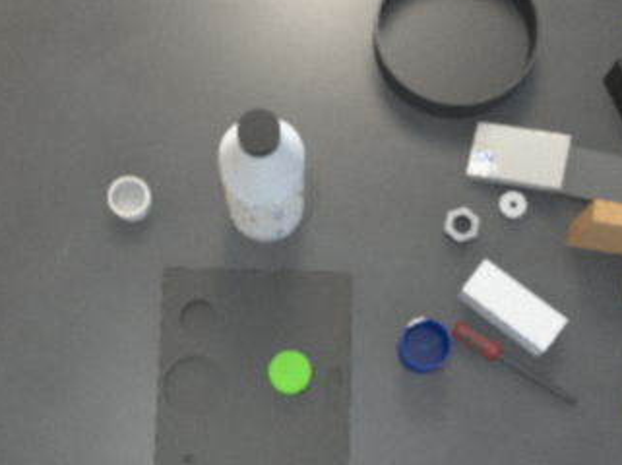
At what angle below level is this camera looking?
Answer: About 76°.
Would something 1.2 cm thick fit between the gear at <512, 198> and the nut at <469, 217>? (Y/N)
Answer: Y.
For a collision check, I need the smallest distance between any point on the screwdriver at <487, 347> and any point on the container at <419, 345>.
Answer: About 0.9 cm.
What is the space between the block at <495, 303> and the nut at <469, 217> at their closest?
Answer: About 2.3 cm.
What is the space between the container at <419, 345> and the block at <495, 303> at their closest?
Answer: About 3.5 cm.
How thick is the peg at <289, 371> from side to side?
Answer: About 3.2 cm.
